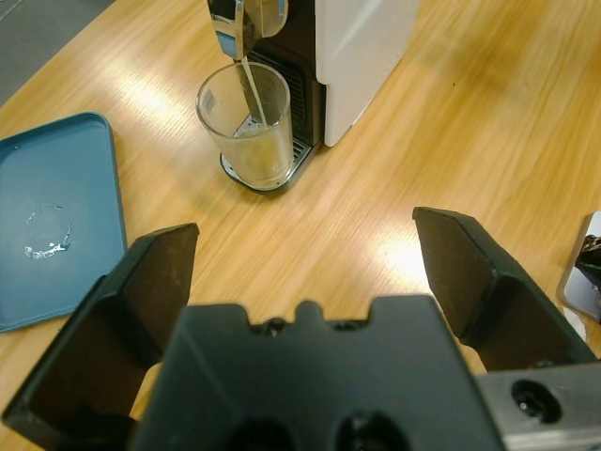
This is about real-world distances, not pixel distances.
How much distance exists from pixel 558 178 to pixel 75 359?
1.387 ft

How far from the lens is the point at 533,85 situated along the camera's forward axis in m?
0.340

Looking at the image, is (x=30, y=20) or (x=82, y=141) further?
(x=30, y=20)

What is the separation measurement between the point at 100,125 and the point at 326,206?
11.67 inches

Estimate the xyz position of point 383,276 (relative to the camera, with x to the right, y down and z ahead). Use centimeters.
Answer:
(7.8, 3.4, 28.3)

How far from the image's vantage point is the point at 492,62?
0.352 m

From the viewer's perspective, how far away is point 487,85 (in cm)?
34.2

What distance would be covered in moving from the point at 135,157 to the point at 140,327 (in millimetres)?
323

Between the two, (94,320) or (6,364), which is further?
(6,364)

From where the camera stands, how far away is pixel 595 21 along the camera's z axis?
37.0cm

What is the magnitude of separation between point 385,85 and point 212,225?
10.66 inches

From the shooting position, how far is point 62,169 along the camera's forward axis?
328mm

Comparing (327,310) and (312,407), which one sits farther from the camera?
(327,310)

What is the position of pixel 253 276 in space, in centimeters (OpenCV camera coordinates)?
(-5.5, 3.4, 28.7)

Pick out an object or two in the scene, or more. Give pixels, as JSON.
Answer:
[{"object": "glass tumbler", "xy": [249, 123]}]

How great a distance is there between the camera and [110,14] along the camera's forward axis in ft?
1.317

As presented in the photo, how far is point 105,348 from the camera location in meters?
0.071

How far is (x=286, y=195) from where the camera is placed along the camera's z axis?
311 mm
